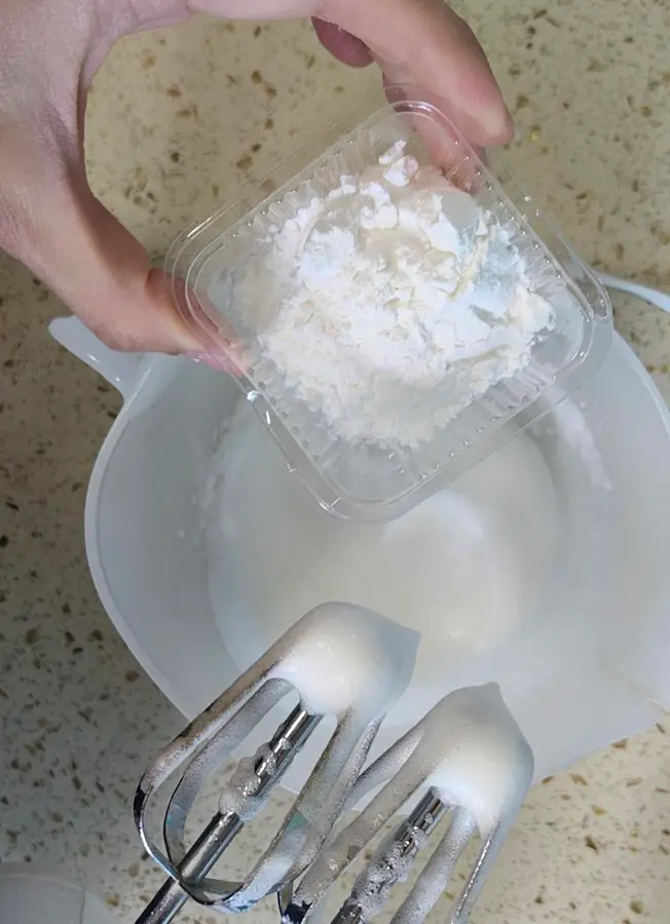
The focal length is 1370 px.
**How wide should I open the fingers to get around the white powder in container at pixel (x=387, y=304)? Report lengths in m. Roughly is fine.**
0.07

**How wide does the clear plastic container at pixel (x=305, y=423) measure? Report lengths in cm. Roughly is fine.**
11

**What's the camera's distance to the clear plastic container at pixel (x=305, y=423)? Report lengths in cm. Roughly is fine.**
38

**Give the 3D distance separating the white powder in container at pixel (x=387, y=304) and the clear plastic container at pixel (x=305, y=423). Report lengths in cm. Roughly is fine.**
4

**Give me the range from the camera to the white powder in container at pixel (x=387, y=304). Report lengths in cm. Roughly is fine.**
35

